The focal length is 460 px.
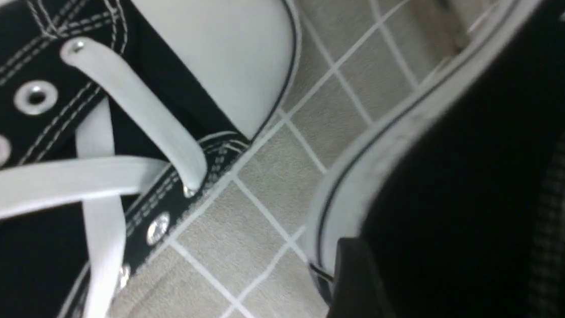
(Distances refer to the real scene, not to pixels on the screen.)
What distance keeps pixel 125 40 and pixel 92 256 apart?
0.210 feet

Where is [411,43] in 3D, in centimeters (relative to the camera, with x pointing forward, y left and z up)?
(27.8, -7.8, 6.9)

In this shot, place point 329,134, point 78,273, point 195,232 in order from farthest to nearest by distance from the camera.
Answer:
point 329,134
point 195,232
point 78,273

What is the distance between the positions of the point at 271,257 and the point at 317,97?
87 mm

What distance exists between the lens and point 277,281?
23.7cm

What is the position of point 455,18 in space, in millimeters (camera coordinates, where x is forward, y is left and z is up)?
(297, -111, 90)

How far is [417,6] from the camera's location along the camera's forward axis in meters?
0.28

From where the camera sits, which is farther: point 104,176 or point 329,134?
point 329,134

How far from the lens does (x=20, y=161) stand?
0.11m

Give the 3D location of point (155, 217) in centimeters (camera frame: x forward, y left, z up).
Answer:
(13.0, 3.6, -1.7)

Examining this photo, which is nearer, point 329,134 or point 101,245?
point 101,245

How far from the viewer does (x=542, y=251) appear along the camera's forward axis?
0.369 feet

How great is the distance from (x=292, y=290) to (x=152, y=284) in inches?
3.04

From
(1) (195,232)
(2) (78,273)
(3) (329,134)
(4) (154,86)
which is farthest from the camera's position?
(3) (329,134)

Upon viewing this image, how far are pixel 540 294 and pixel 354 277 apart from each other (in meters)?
0.05

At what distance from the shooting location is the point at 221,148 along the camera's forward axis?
15.1 centimetres

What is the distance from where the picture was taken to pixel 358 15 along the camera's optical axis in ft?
0.83

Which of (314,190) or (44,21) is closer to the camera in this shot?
(44,21)

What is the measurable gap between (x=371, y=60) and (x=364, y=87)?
16mm

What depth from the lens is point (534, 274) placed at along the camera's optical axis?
0.11 metres

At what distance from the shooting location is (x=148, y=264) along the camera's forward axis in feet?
0.65

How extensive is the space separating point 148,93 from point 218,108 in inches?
0.94

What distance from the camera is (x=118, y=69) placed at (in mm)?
131
